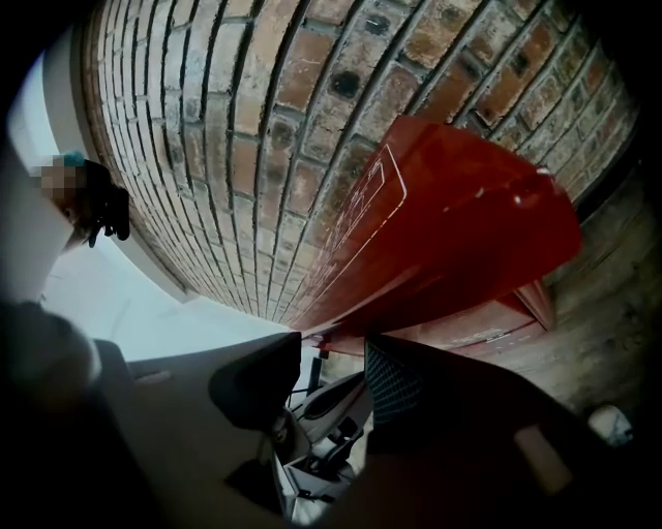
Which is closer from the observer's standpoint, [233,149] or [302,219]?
[233,149]

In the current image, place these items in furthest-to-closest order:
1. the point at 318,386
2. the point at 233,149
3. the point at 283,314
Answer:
the point at 318,386, the point at 283,314, the point at 233,149

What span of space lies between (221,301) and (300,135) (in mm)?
1361

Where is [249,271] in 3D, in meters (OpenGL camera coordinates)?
(-0.314, -0.051, -0.552)

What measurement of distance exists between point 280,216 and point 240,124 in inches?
7.43

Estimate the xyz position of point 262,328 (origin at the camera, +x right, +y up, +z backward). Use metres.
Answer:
(-0.625, -0.628, -1.253)

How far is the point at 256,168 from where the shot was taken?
0.779ft

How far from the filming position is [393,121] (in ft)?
0.512

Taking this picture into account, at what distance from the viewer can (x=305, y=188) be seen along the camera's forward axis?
261 mm

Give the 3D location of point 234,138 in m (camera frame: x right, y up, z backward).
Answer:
(-0.161, 0.196, -0.194)

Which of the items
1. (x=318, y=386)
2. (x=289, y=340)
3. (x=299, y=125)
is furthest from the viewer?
(x=318, y=386)

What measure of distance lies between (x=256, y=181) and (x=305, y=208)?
0.108m

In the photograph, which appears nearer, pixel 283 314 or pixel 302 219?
pixel 302 219

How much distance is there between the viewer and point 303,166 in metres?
0.229

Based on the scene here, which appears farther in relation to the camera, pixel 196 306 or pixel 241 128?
pixel 196 306

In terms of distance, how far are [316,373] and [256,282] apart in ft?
4.009

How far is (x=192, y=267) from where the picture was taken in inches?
25.83

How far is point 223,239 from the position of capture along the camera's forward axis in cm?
41.9

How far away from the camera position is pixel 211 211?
331 millimetres

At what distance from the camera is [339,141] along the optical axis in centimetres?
19.0

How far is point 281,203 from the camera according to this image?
0.957 feet

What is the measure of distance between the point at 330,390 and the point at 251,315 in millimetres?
1353

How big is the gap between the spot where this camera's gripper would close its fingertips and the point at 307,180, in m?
0.235

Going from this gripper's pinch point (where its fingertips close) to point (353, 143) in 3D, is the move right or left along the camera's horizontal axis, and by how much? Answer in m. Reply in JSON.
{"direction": "right", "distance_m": 0.036}

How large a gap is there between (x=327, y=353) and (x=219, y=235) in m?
1.384

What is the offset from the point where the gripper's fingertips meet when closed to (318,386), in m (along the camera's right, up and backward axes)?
(-0.128, -1.179, -1.124)

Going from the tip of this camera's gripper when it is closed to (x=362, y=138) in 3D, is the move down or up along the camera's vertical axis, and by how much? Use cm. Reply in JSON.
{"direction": "up", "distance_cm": 21.8}
